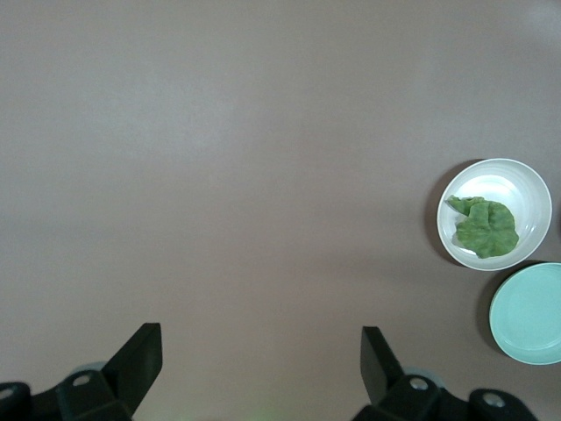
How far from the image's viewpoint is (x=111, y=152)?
601 millimetres

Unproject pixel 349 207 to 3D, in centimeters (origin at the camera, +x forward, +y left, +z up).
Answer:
(61.2, -11.9, 1.2)

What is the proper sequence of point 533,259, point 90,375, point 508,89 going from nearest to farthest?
point 90,375
point 508,89
point 533,259

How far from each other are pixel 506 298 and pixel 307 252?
0.38 meters

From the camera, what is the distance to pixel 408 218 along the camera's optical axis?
61.4 cm

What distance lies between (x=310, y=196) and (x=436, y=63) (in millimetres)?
310

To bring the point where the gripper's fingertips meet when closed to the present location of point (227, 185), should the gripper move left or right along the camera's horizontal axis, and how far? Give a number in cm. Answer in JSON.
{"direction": "left", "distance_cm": 8.9}

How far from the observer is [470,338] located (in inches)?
25.59

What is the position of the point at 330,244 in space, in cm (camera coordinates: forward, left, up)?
(62.4, -8.7, -5.5)

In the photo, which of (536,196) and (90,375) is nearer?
(90,375)

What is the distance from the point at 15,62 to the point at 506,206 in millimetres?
889

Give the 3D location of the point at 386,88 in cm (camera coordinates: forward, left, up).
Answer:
(57.8, -17.6, 21.6)

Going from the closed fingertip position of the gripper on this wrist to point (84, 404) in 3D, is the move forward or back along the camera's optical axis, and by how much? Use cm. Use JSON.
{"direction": "back", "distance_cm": 7.3}

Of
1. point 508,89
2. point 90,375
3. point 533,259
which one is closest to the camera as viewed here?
point 90,375

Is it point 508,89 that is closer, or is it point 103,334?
point 508,89

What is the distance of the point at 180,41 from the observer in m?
0.57

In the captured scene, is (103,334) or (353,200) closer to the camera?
(353,200)

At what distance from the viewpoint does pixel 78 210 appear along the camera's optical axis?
0.62 m

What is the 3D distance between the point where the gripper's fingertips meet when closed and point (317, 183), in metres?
0.46

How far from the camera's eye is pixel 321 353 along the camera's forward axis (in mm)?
658

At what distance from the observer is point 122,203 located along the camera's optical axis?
0.62 metres

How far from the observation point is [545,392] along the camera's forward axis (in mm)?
665

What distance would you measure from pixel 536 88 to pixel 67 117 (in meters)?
0.81

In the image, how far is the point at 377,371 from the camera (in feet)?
0.40

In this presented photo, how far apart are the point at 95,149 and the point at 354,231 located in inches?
19.14

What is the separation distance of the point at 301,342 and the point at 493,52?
616mm

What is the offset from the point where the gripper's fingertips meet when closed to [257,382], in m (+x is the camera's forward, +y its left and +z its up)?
(0.505, 0.041, -0.271)
